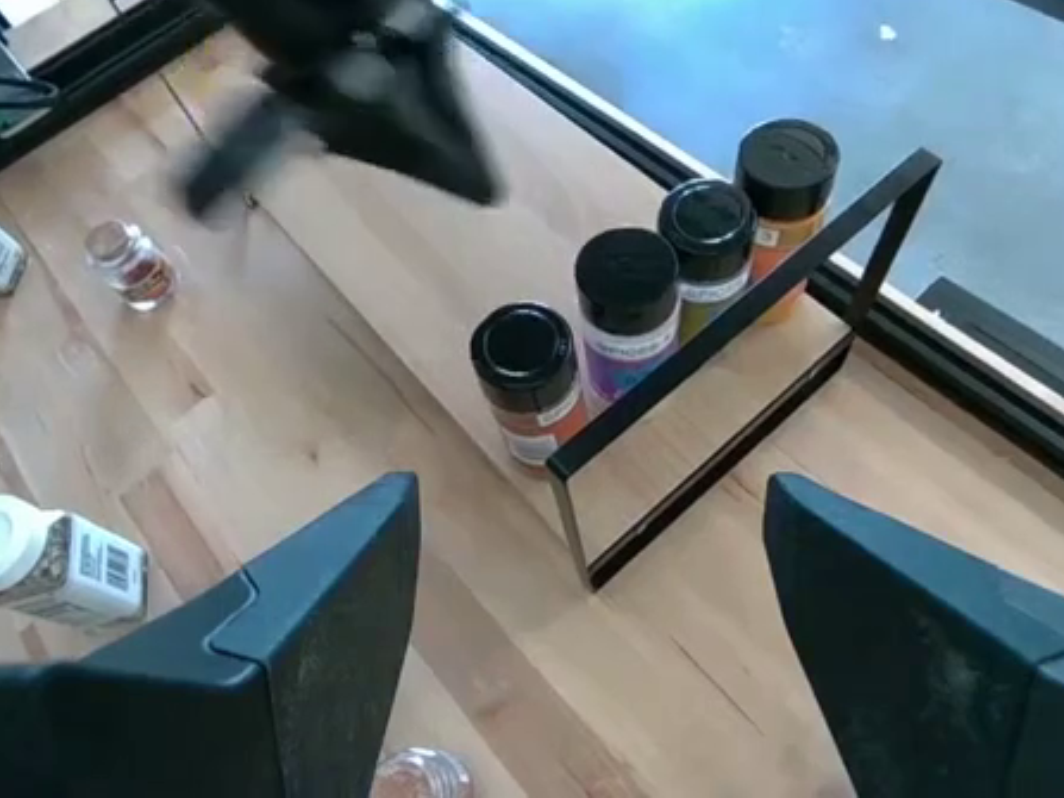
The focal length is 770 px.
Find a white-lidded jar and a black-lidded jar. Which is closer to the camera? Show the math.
White-lidded jar: at (46, 563), depth ≈ 38.1 cm
Black-lidded jar: at (629, 263), depth ≈ 33.2 cm
Depths: 33.2 < 38.1
Closer to the camera: black-lidded jar
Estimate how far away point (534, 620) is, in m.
0.418
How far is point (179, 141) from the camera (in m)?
0.652
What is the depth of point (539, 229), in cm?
49.2
